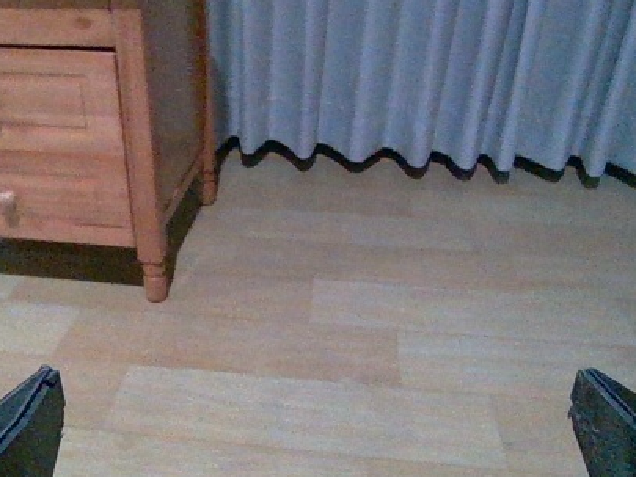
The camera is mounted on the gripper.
Prompt: Work out how far the surface at <316, 85> is from the camera's viewpoint.
Response: 1.219 m

Prompt: Work out how far the surface at <429, 229> is from the camera's viewpoint.
Response: 1.243 m

Prompt: Work out how far the surface at <58, 426> is from the camera's viewpoint.
Response: 0.096 m

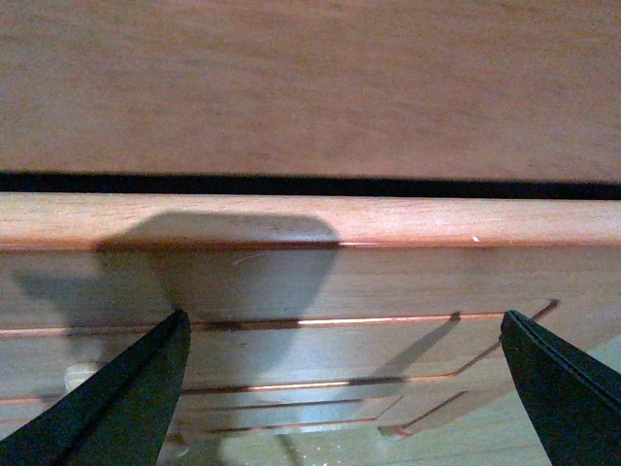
Prompt: Work out how far the surface at <383, 416> is from the camera's viewpoint.
Response: 0.235 m

Prompt: Work out how far the surface at <155, 341> is from the camera's viewpoint.
Response: 0.083 m

Prompt: Work out how far the surface at <461, 277> is from the camera's viewpoint.
Response: 0.095 m

